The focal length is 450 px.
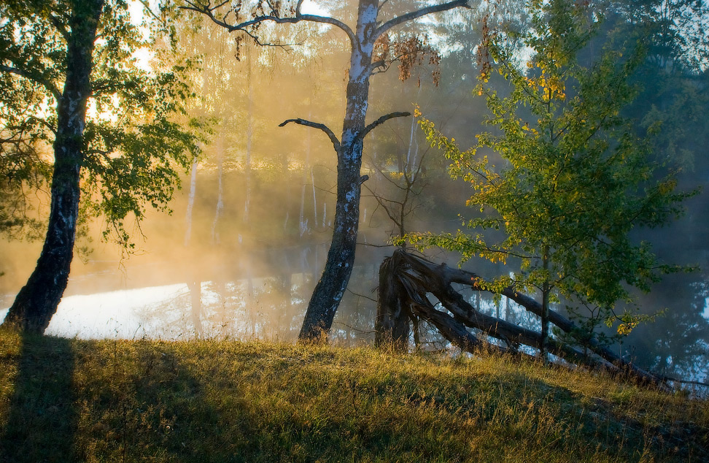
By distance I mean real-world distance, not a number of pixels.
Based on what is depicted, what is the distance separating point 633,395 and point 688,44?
42229mm

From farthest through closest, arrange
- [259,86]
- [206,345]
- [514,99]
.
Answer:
[259,86]
[514,99]
[206,345]

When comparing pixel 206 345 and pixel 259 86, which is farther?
pixel 259 86

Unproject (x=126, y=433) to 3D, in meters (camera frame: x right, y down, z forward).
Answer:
(-1.85, 1.63, 3.65)

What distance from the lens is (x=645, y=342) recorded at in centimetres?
1477

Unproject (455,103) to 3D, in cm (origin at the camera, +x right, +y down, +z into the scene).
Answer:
(814, -1032, 3631)

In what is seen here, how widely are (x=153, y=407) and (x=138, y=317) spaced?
40.7 feet

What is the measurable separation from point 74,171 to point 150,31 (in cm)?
317

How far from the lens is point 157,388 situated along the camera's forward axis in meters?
4.62

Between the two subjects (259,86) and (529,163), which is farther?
(259,86)

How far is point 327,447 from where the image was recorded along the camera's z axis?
377 cm

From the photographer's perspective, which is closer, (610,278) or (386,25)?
(610,278)

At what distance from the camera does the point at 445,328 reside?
8992mm

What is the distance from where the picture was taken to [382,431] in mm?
4059

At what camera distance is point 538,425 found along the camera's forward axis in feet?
14.3

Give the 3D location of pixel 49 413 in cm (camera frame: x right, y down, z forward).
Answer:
(-266, 158, 392)

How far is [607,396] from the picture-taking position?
5.62 m

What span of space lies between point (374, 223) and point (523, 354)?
27219 mm

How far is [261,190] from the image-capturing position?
34.7 metres

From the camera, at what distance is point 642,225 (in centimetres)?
700

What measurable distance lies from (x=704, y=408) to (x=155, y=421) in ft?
19.5

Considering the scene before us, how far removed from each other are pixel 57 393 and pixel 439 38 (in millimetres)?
38200

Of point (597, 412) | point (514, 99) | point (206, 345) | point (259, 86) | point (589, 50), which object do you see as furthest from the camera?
point (589, 50)
